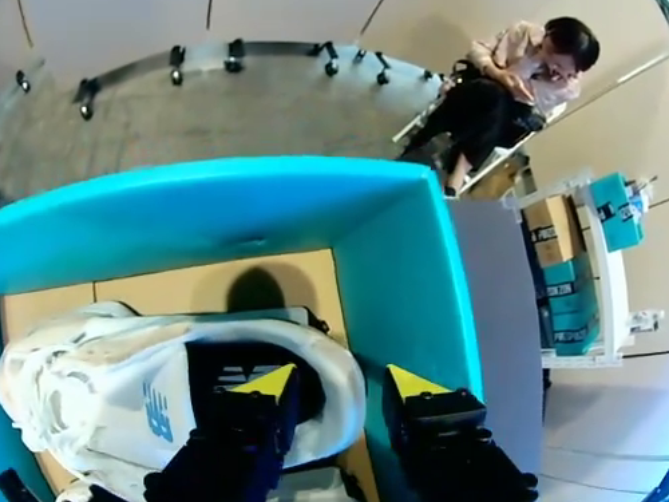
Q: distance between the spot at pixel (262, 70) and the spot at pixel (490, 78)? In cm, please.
107.0 cm
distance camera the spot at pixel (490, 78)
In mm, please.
799 mm
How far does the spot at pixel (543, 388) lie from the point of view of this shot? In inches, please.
51.1 in
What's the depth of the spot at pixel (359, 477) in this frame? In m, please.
0.202 m
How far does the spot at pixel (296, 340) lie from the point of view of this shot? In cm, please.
12.2 cm
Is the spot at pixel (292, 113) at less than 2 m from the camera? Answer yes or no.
yes
